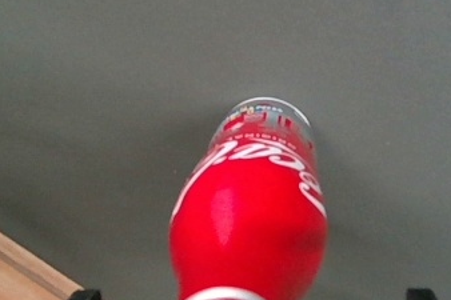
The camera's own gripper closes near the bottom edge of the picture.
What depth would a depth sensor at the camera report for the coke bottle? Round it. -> Approx. 6 in
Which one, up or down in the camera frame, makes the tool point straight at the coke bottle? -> Up
